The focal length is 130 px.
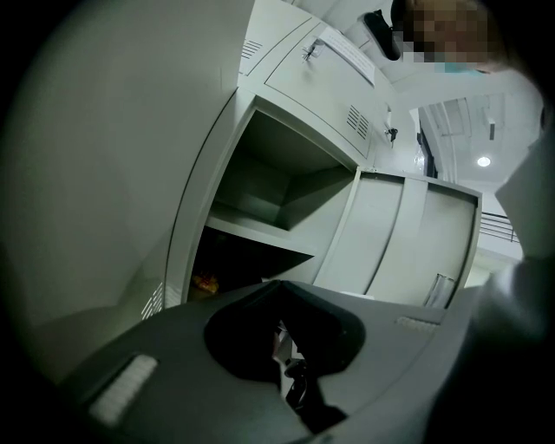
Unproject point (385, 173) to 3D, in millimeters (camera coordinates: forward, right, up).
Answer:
(203, 205, 92)

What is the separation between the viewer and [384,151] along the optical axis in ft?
0.889

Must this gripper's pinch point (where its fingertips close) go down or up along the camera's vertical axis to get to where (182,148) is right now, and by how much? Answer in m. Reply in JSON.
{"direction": "up", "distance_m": 0.140}

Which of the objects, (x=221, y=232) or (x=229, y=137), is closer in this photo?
(x=229, y=137)

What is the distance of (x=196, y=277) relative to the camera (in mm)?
288

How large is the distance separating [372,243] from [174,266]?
334 mm

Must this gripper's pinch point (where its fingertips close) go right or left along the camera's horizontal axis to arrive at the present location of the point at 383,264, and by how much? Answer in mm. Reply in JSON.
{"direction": "right", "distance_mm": 174}

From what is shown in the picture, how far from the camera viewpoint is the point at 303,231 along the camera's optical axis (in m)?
0.406

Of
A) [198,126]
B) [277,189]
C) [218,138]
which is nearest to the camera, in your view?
[198,126]

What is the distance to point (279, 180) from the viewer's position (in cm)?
60.1

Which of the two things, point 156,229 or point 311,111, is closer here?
point 156,229

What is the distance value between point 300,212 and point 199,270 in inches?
14.25

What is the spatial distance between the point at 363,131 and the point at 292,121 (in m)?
0.180

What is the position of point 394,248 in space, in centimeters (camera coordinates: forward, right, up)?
(17.8, 19.7, -4.8)

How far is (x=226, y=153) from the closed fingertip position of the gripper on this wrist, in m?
0.179

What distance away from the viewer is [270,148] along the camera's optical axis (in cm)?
39.1

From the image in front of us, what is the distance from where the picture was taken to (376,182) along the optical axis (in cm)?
22.5

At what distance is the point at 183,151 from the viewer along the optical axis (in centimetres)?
12.6

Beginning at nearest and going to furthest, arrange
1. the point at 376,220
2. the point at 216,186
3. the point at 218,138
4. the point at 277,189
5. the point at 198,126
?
the point at 198,126
the point at 218,138
the point at 216,186
the point at 376,220
the point at 277,189

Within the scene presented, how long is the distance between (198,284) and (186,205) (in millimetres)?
238

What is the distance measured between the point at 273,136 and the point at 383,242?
347mm

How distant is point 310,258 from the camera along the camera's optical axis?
33.3 centimetres

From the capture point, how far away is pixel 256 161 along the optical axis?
54.6 cm

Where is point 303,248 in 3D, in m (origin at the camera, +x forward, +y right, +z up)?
(0.299, 0.057, -0.065)

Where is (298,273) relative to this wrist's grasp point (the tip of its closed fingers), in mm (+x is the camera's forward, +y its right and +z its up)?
(243, 48, -97)

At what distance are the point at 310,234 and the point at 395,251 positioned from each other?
22.2 centimetres

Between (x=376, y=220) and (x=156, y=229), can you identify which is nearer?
(x=156, y=229)
